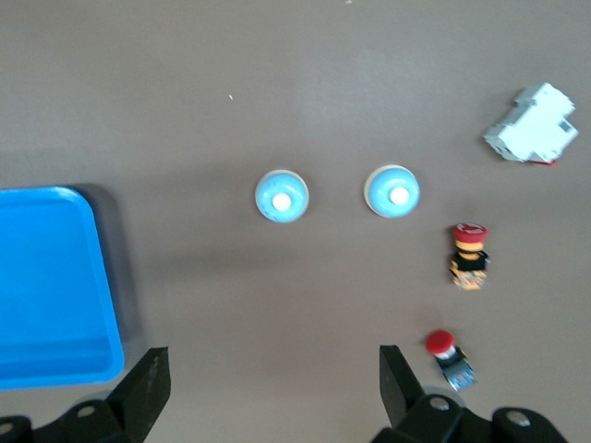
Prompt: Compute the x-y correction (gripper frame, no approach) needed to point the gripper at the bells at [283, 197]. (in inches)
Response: Left by 0.1 in, then up by 2.4 in.

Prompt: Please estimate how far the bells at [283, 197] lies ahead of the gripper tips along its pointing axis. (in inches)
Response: Around 9.6 in.

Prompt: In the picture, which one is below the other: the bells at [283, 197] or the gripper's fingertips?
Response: The gripper's fingertips.

